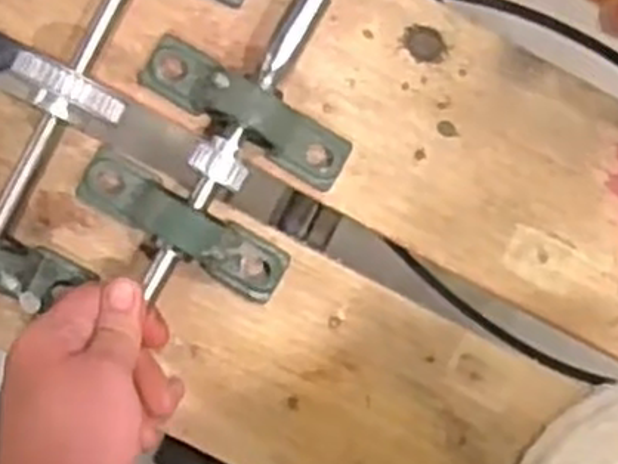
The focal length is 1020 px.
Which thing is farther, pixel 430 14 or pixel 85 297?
pixel 430 14

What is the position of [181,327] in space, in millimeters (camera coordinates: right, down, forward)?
(-73, 54, 580)

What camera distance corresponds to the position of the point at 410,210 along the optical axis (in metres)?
0.592

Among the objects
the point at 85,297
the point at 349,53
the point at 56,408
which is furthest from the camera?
the point at 349,53

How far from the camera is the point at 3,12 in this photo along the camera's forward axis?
1.810ft

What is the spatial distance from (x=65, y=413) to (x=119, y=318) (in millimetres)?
69

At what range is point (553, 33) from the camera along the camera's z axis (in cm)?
60.7

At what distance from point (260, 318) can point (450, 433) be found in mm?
126

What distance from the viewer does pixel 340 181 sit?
0.585 m

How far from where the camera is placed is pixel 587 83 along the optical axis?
60.3 centimetres

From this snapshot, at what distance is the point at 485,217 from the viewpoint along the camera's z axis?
0.596 m

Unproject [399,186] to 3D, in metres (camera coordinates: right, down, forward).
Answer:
(0.051, -0.026, 0.592)

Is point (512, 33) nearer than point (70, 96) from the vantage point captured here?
No

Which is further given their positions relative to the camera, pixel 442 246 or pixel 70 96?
pixel 442 246

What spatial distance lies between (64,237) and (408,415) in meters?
0.220

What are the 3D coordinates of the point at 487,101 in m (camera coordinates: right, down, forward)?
(0.102, -0.076, 0.598)

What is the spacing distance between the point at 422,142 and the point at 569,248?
0.342 feet

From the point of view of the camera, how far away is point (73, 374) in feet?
1.558

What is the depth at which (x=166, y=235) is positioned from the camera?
0.526 metres

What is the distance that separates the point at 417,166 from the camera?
0.592 metres

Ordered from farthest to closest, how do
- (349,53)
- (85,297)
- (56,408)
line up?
(349,53) > (85,297) > (56,408)

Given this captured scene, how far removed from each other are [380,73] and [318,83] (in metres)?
0.037
